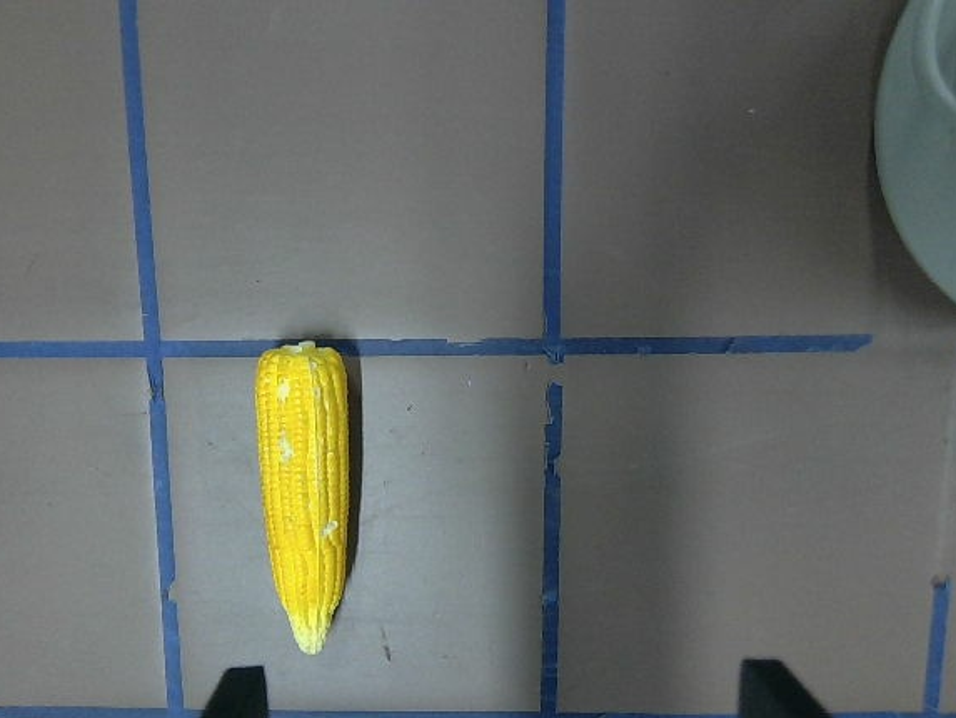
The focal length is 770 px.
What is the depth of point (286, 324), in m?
0.459
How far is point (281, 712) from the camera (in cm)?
50.1
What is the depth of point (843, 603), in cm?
47.5
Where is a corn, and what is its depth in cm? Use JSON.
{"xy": [301, 384], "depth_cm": 41.8}
